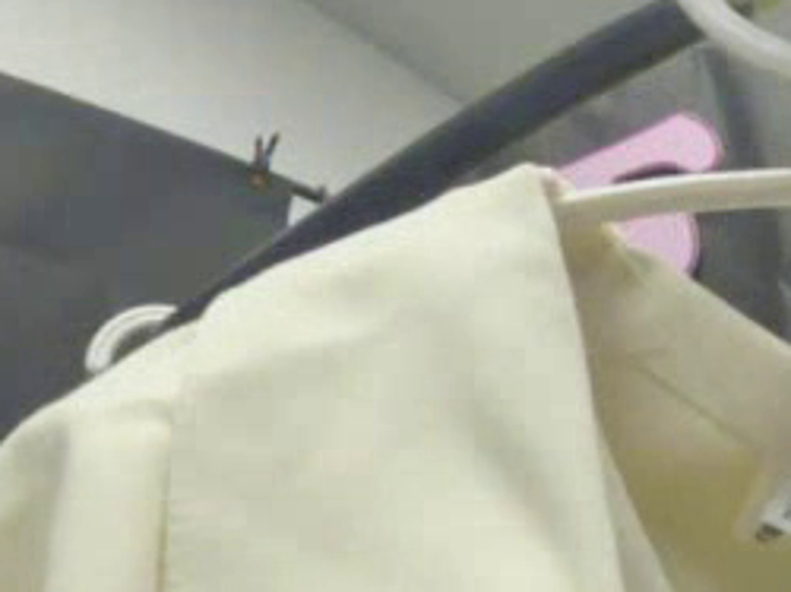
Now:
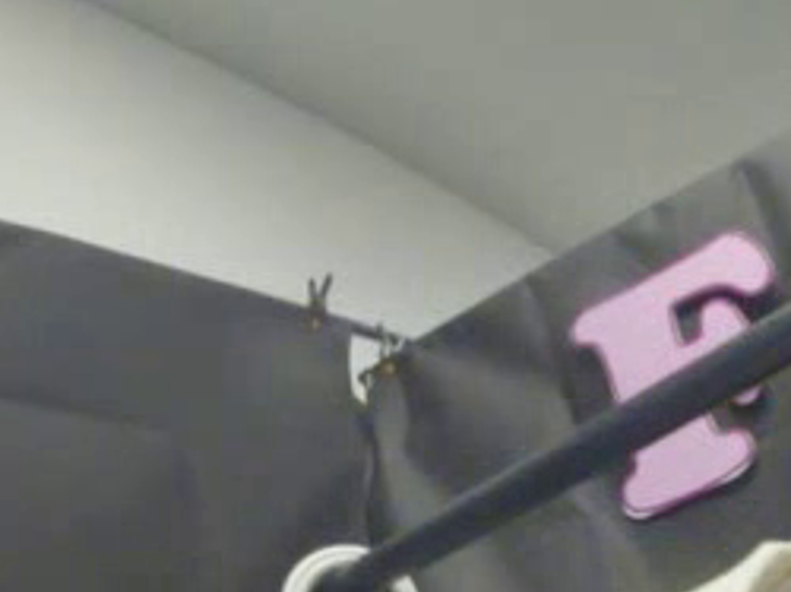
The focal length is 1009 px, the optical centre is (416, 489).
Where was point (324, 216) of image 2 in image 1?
[282, 84]
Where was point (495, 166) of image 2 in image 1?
[469, 55]
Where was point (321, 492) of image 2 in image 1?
hidden
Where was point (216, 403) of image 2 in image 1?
[139, 249]
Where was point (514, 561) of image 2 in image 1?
hidden
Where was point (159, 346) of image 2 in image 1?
[89, 189]
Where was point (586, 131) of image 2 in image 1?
[566, 27]
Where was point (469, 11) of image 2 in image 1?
out of view
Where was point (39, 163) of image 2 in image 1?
out of view
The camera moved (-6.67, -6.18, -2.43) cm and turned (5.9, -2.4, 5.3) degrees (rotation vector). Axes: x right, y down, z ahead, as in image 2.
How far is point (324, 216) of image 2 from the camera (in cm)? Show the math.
Match in image 1: (282, 84)
Lens distortion: too large to triangulate
Depth ≈ 191.0 cm
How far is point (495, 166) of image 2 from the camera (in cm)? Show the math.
Match in image 1: (469, 55)
Lens distortion: too large to triangulate
Depth ≈ 236.4 cm
